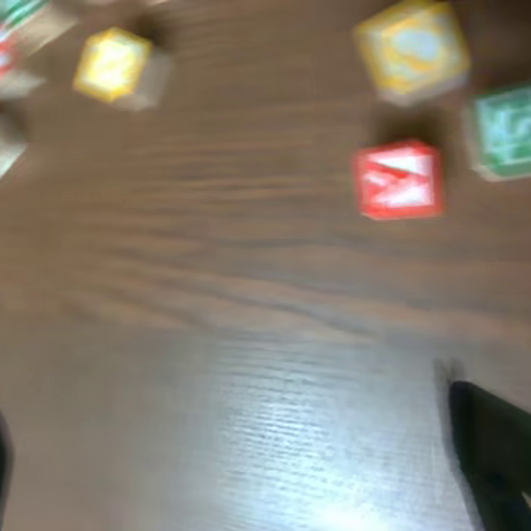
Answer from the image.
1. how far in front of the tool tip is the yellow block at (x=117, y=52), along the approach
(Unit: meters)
0.210 m
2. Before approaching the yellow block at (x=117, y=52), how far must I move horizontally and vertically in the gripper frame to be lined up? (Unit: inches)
left: 2.1 in, then up: 2.7 in
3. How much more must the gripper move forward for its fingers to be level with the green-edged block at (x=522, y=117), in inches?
4.9 in
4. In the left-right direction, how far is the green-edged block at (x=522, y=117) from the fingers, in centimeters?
right: 12.3 cm
